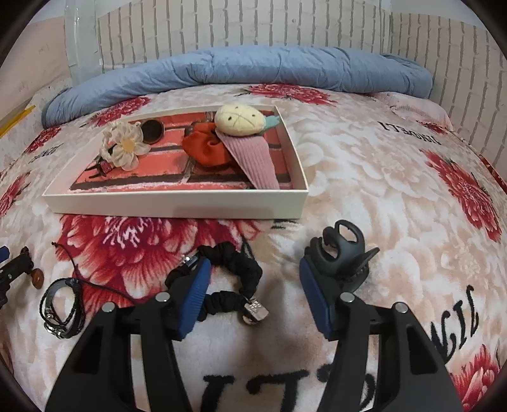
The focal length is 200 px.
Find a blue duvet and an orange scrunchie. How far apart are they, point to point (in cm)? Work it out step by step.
Blue duvet: at (335, 69), depth ≈ 54.6 cm
Orange scrunchie: at (201, 145), depth ≈ 19.8 cm
Offset in the image plane ≈ 57.6 cm
Depth offset = 54.6 - 19.8 = 34.8 cm
Total distance = √(offset in the image plane² + depth offset²) = √(57.6² + 34.8²) = 67.3 cm
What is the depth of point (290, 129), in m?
0.305
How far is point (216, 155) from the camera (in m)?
0.195
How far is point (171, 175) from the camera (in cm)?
21.6
